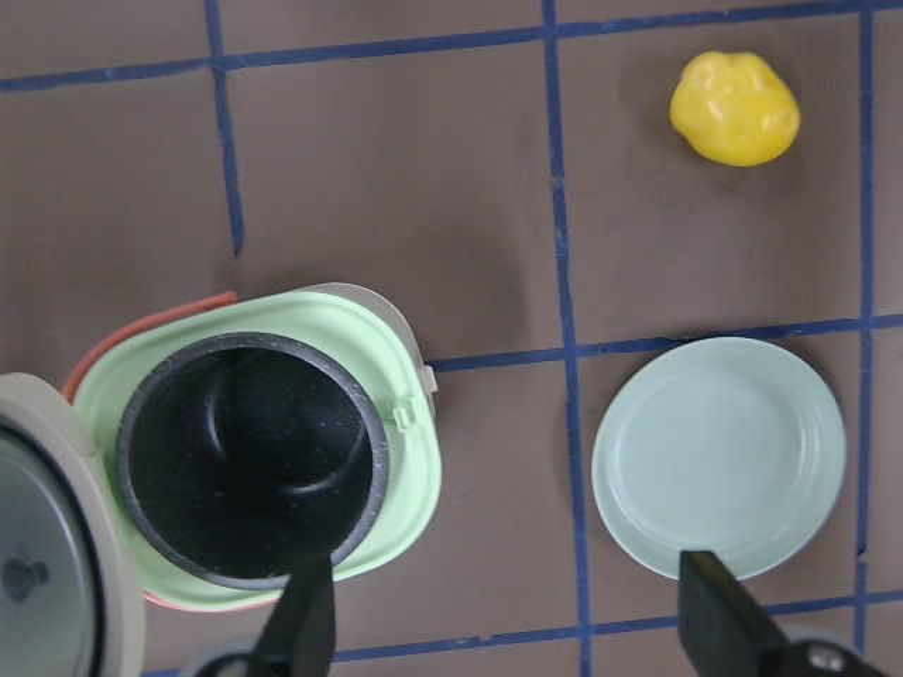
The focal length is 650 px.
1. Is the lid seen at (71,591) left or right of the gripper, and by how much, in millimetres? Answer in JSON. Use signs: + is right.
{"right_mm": -191}
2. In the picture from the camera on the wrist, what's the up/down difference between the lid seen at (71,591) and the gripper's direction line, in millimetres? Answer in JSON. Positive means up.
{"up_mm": -72}
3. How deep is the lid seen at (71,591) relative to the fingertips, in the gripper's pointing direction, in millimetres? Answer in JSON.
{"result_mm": 137}
